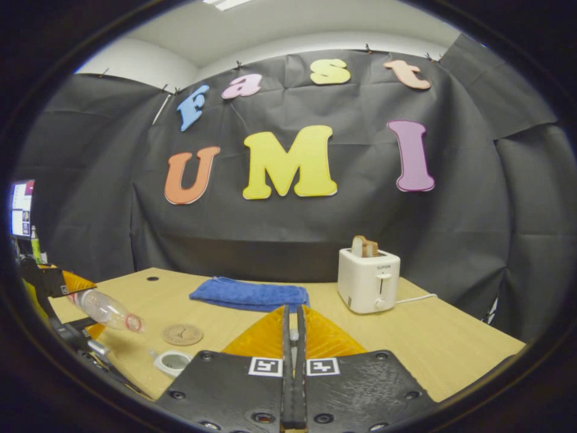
Report the depth value at the spot at pixel (282, 117).

Maybe 74.0 cm.

Report the depth value at the spot at pixel (228, 273).

Maybe 72.7 cm.

Report the depth value at the spot at pixel (448, 287).

Maybe 48.1 cm.

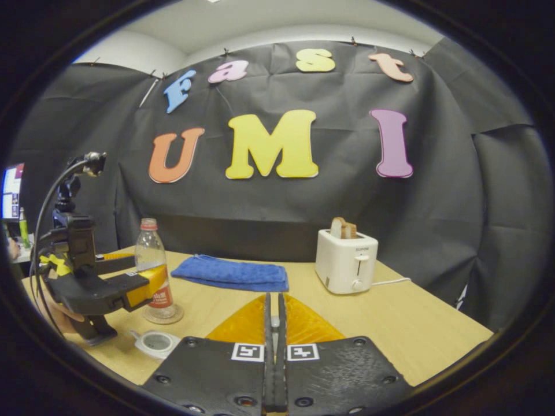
Report the depth value at the spot at pixel (186, 284).

Maybe 44.2 cm.

Report the depth value at the spot at pixel (319, 233).

Maybe 56.9 cm.

Report the depth value at the spot at pixel (178, 117).

Maybe 80.7 cm.

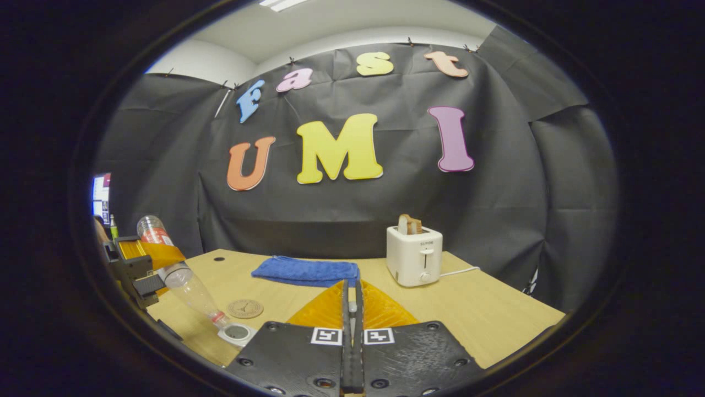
Report the depth value at the spot at pixel (406, 204).

Maybe 62.2 cm.

Report the depth value at the spot at pixel (291, 162).

Maybe 73.3 cm.

Report the depth value at the spot at pixel (231, 110).

Maybe 89.0 cm.

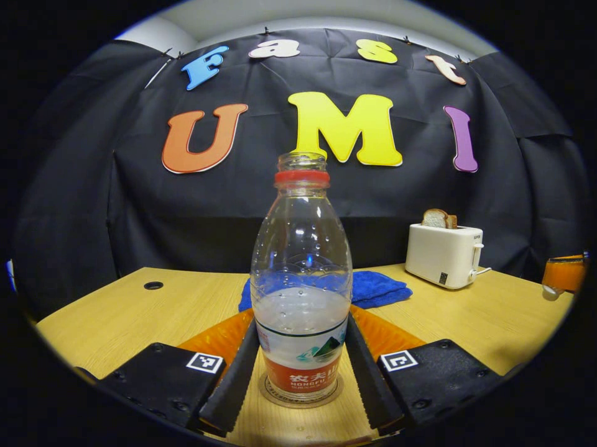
Report the depth value at the spot at pixel (319, 329).

Maybe 8.8 cm.

Report the depth value at the spot at pixel (160, 205).

Maybe 44.9 cm.

Report the depth value at the spot at pixel (291, 294).

Maybe 8.9 cm.

